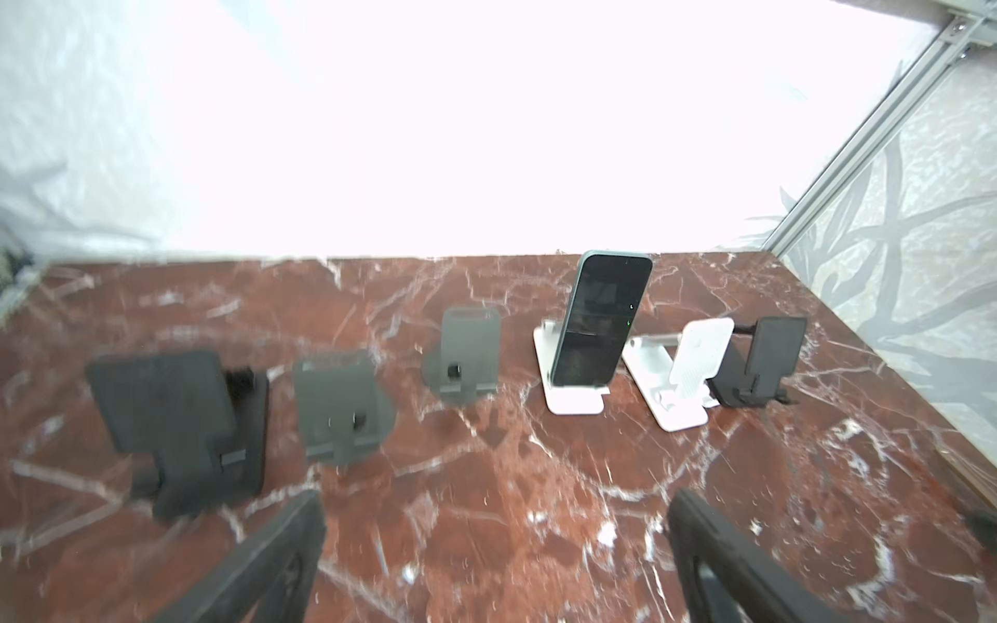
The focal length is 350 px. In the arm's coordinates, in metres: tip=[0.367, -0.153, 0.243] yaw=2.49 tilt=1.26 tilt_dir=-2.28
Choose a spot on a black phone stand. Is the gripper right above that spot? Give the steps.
Black phone stand: at (182, 409)
Where the gripper would land: (439, 618)
Error right in the image: about -0.195 m
Error up in the image: about 0.092 m
Image right, in the arm's axes = (cos(yaw), sin(yaw)) = (cos(2.49), sin(2.49)) = (-0.795, 0.606)
Image up, in the arm's axes = (-sin(yaw), cos(yaw)) = (-0.606, -0.795)
Move = error right * image right + error up * image up = -0.195 * (-0.795, 0.606) + 0.092 * (-0.606, -0.795) = (0.099, -0.191) m
New position = tip + move = (0.367, -0.153) + (0.099, -0.191) = (0.466, -0.344) m
Distance to move = sqrt(0.099^2 + (-0.191)^2) = 0.215 m
Lined up (within 0.02 m)? 0.215 >= 0.02, so no
